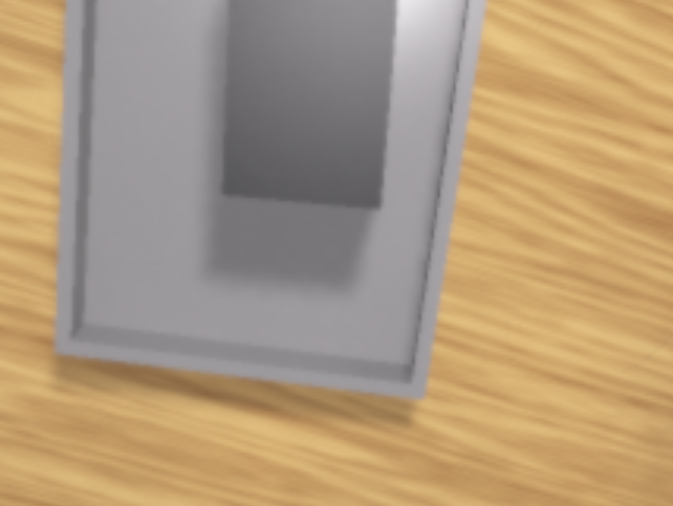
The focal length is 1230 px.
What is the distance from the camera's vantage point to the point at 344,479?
433mm

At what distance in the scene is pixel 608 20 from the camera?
0.382 m

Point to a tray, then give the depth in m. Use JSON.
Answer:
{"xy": [165, 73], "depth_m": 0.392}

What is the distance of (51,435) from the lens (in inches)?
17.07

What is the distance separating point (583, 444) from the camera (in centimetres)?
42.4

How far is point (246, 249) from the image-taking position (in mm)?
407

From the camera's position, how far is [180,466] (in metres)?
0.435

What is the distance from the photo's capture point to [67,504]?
44.1 cm

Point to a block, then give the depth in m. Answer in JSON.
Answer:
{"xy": [309, 58], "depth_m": 0.347}
